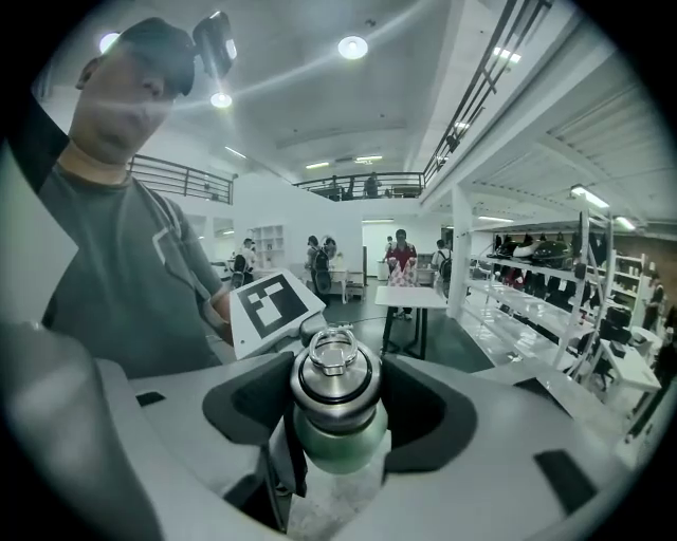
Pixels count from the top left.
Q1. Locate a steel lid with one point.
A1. x=335, y=369

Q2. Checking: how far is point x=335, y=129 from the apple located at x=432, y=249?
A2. Not in view

